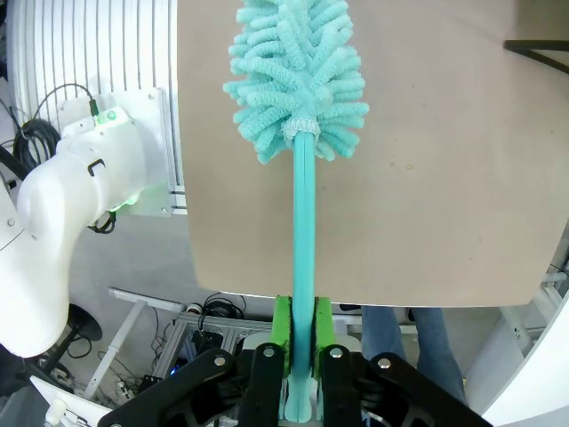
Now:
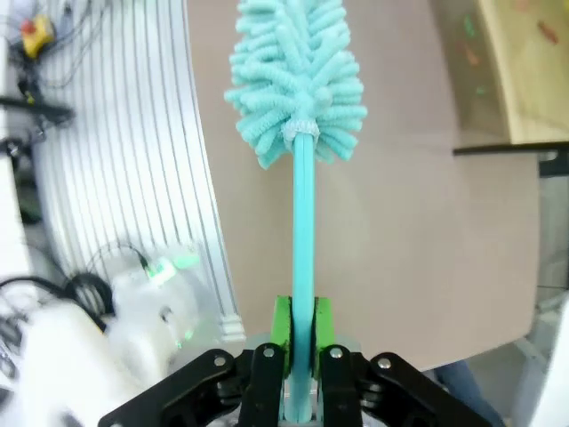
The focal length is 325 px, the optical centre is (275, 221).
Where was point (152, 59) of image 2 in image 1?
out of view
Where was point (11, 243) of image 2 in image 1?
out of view
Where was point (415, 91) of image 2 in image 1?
out of view
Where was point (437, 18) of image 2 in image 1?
out of view
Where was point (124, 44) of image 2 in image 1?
out of view
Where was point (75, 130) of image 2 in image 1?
out of view
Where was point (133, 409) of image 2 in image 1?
on the gripper
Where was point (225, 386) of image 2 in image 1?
on the gripper
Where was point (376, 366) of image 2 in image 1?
on the gripper
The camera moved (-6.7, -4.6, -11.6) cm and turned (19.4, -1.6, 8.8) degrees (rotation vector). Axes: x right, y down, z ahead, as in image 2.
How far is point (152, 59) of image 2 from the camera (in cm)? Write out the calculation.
Match in image 1: out of view, so can't triangulate
Depth by eye ≈ 62.3 cm
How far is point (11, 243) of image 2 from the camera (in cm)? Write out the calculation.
Match in image 1: out of view, so can't triangulate
Depth by eye ≈ 58.8 cm
